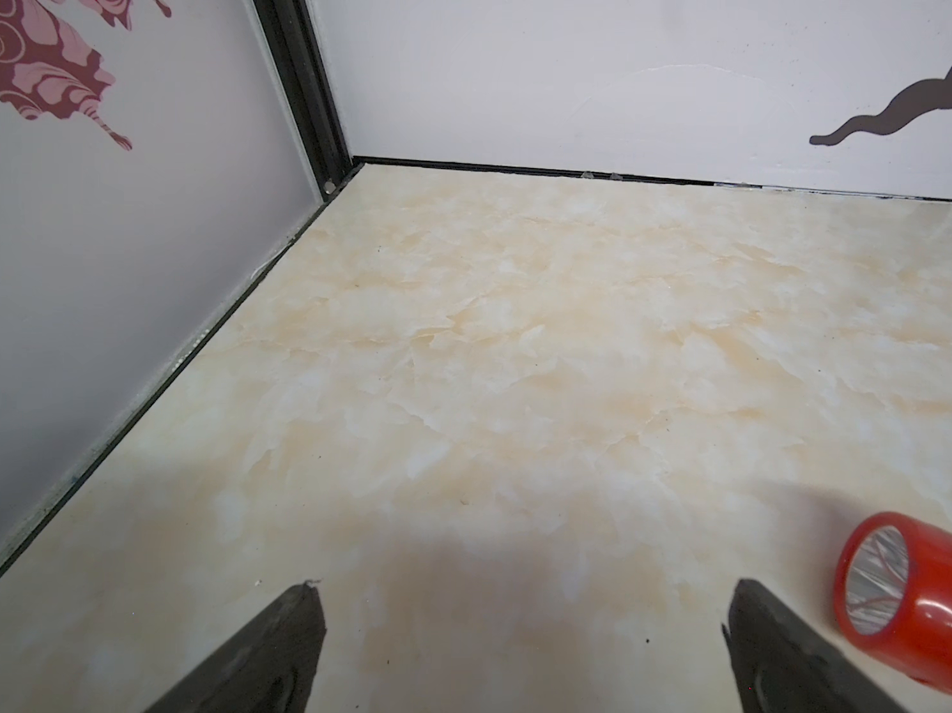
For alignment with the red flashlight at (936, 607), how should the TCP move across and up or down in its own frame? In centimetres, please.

12.5 cm right, 2.9 cm down

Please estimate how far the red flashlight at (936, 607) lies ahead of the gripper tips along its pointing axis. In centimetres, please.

about 2.1 cm

